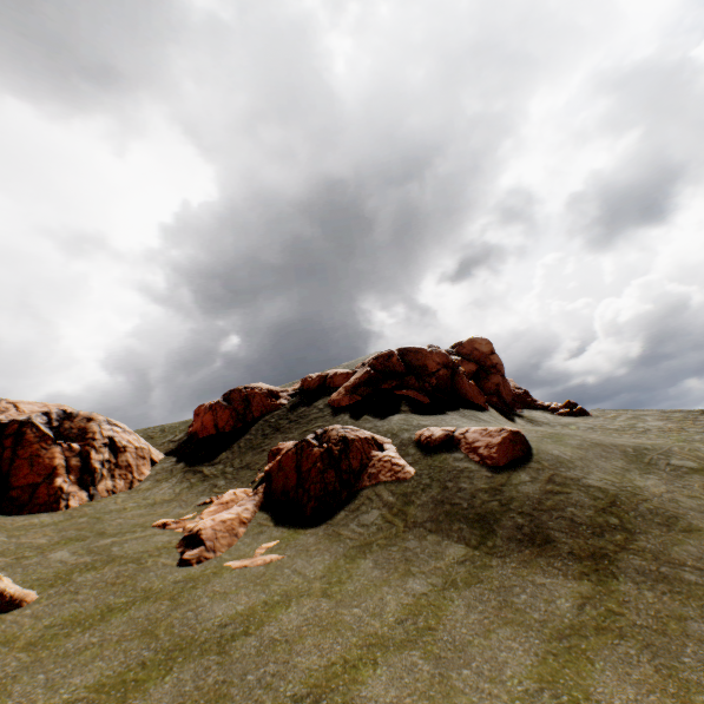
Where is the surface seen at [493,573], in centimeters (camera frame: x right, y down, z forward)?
(400, 629, 1063)

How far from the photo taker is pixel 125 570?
12444 mm

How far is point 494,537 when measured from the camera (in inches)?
473

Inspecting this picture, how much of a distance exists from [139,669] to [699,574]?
13325 mm

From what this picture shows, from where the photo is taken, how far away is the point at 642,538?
1103 centimetres

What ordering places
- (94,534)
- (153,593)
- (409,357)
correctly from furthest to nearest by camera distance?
(409,357), (94,534), (153,593)

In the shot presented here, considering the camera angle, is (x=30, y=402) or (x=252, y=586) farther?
(x=30, y=402)

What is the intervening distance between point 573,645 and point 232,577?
9.25 meters

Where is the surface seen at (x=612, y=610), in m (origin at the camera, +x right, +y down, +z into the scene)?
(6.12, 6.09, 8.83)

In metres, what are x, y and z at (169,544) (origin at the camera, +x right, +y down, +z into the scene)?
(-6.96, 7.38, 14.47)

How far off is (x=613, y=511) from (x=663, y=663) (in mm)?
5464

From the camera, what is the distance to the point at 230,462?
23.3m

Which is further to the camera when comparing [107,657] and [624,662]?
[107,657]

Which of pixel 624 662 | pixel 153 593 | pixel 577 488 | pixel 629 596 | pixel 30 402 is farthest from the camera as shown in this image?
pixel 30 402

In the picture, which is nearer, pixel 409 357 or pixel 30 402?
pixel 409 357

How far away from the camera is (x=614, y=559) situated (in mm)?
10262

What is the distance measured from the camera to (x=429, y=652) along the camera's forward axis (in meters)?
8.10

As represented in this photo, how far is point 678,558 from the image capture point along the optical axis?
10045mm

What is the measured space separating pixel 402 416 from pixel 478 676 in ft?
49.1

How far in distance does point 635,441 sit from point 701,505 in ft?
25.9

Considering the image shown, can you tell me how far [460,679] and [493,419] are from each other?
19688 mm

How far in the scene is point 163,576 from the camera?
39.3 ft

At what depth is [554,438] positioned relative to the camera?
1862cm
